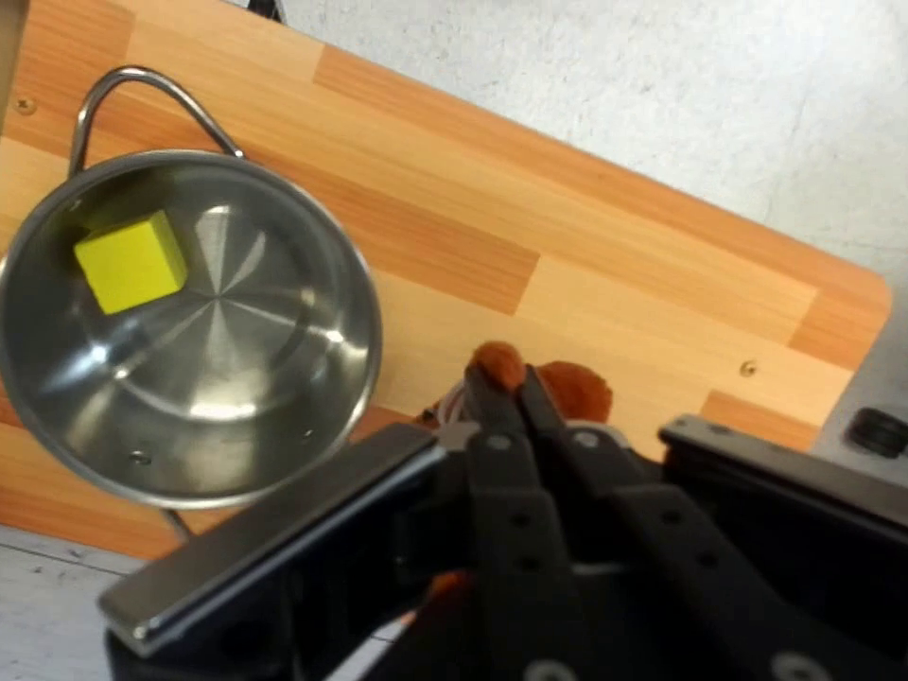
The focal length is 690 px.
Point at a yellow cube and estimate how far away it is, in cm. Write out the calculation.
Pixel: (130, 266)
Opposite edges: (87, 282), (179, 247)
Size in pixels = √((179 − 87)² + (282 − 247)²) = 98 px
Physical size ≈ 3.7 cm
Depth = focal length × physical size / size in pixels = 690 × 3.7 / 98 = 26.1 cm
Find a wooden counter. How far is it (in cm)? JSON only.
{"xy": [627, 313], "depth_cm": 31.8}
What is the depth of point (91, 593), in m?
0.304
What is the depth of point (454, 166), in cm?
28.8
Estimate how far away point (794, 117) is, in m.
0.891
